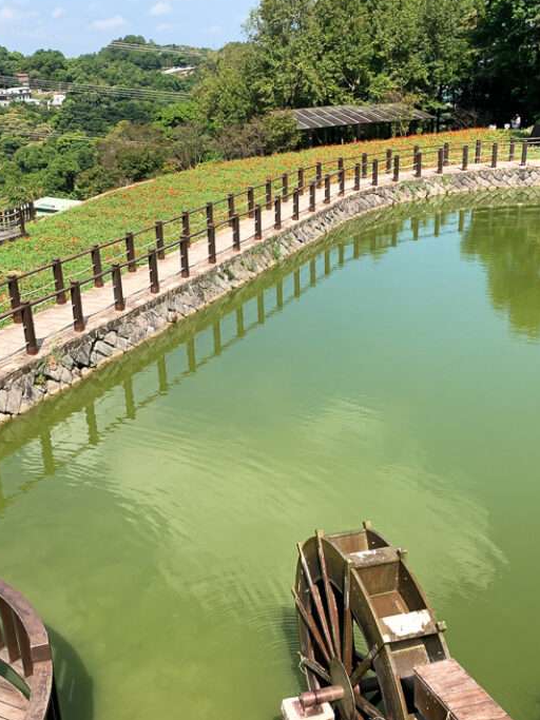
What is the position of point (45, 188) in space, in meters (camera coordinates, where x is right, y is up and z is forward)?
(-16.87, 12.89, 55.55)

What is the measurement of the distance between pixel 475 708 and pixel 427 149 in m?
34.3

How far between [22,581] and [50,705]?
303 cm

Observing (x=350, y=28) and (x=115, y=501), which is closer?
(x=115, y=501)

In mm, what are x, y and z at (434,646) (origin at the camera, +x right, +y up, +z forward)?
(914, -1604, 4107)

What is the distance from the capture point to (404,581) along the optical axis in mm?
4543

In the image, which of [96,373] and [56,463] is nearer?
[56,463]

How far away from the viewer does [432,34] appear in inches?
1932

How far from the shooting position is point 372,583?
4.58m

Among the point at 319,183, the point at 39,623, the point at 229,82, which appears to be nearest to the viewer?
the point at 39,623

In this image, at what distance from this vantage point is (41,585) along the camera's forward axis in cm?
665

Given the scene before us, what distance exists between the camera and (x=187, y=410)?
10.6m

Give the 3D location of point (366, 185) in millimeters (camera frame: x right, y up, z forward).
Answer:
(3524, 6427, 28063)

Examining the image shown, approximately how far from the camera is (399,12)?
47.7 meters

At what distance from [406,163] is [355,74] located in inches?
685

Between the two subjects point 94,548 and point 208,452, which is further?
point 208,452

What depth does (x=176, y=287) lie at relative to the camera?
1506 centimetres

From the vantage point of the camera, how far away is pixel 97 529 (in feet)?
25.0

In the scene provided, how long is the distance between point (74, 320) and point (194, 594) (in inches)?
283

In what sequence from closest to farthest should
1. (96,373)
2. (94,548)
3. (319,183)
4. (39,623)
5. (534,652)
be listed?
(39,623), (534,652), (94,548), (96,373), (319,183)

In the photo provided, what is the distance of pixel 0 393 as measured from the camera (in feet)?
33.8

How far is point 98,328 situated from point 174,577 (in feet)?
21.6

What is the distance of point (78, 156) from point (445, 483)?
58.1m
